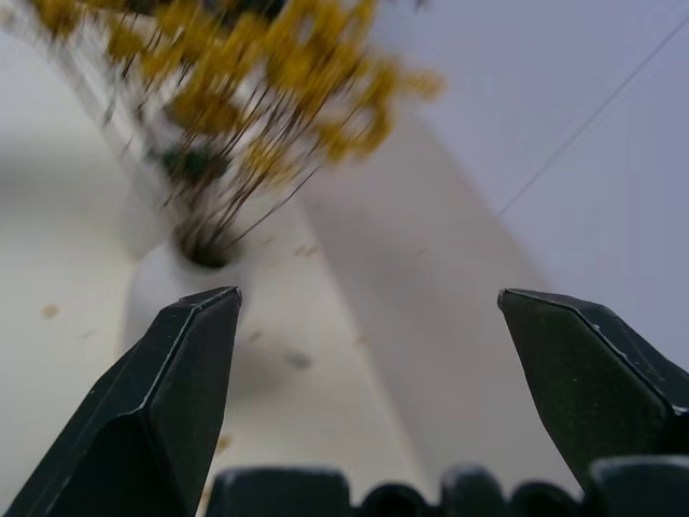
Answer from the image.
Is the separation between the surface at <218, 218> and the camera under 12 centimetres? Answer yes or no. no
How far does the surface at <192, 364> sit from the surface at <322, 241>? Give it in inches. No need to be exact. about 17 inches
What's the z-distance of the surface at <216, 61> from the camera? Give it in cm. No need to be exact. about 17 centimetres
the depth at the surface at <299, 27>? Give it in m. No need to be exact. about 0.17 metres
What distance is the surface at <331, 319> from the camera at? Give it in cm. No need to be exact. about 44 centimetres
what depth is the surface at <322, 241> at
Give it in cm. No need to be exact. about 51 centimetres
